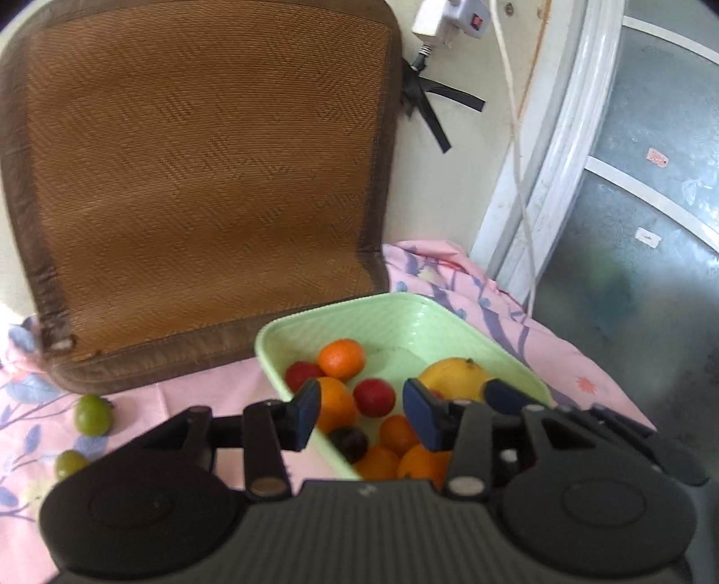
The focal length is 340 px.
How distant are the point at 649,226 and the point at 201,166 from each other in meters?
0.547

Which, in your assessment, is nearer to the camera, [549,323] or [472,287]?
[472,287]

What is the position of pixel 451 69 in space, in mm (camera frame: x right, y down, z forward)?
(105, -298, 330)

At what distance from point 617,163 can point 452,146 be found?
25.6 centimetres

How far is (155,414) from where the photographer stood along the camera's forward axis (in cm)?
19.3

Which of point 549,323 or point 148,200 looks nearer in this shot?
point 148,200

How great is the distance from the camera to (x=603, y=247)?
413 millimetres

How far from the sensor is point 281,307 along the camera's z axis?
1.046 feet

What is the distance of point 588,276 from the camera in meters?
0.447

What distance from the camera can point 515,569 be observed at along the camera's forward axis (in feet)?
0.121

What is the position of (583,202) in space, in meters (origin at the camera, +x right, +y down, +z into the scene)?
(0.334, -0.165, 0.420)

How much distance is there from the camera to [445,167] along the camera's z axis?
42.7cm

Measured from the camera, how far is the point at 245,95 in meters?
0.220

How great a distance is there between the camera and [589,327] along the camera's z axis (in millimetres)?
462

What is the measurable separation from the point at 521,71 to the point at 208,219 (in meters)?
0.502

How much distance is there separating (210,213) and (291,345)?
13.8 cm

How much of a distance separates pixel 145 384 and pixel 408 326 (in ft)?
0.784

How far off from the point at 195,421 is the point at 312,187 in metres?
0.269

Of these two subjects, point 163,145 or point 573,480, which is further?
point 163,145

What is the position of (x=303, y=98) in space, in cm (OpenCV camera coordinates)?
(-5.6, -18.5, 24.9)

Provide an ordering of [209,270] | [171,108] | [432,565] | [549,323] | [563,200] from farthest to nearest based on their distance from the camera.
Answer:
[549,323]
[563,200]
[209,270]
[171,108]
[432,565]

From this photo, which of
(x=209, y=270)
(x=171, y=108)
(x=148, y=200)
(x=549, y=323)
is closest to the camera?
(x=171, y=108)

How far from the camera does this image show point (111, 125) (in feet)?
0.554
